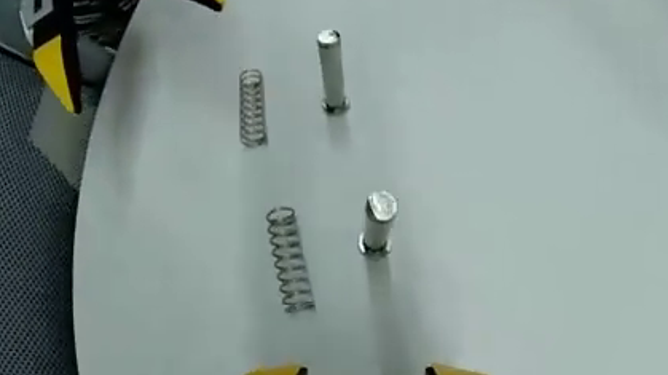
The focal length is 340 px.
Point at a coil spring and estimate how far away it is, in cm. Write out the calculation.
Position in the image: (282, 224)
Edge pixels: (278, 208), (299, 310)
Size in pixels = sqrt((299 - 278)^2 + (310 - 208)^2) = 104 px
Physical size: about 5.6 cm
Distance from the camera = focal length * physical size / size in pixels = 340 * 5.6 / 104 = 18.3 cm
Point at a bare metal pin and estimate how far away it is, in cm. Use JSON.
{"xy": [329, 40], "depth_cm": 14.7}
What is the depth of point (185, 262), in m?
0.17
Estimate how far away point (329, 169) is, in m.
0.19
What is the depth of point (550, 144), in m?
0.20
